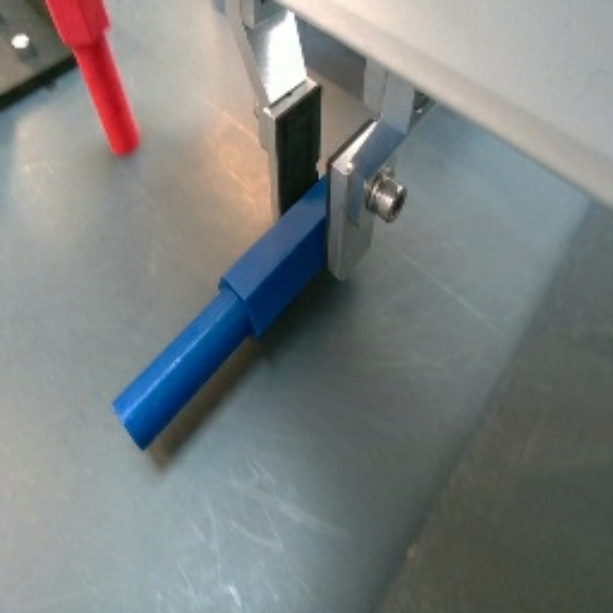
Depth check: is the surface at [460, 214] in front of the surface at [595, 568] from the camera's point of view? Nope
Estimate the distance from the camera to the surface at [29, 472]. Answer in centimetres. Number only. 12.4
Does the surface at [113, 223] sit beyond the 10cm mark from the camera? Yep
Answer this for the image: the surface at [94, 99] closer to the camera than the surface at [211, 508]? Nope
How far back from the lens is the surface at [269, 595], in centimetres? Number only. 10.7
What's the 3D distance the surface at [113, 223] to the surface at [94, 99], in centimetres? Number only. 4.7
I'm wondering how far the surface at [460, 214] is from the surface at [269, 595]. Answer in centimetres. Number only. 14.1
